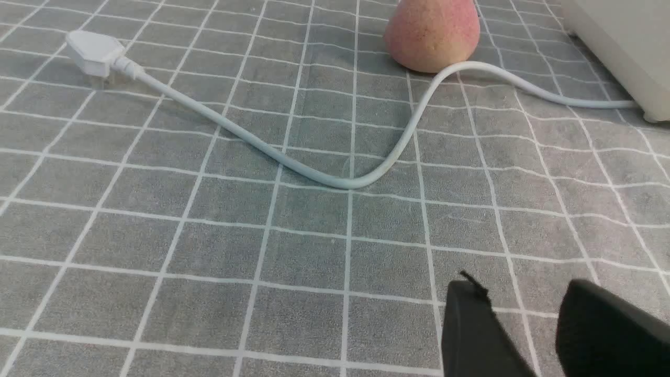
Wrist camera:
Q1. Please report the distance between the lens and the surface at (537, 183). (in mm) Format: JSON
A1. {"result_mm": 333}

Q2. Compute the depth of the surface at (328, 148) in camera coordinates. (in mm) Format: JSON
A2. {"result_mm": 317}

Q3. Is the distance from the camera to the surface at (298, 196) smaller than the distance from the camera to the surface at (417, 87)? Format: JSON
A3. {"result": true}

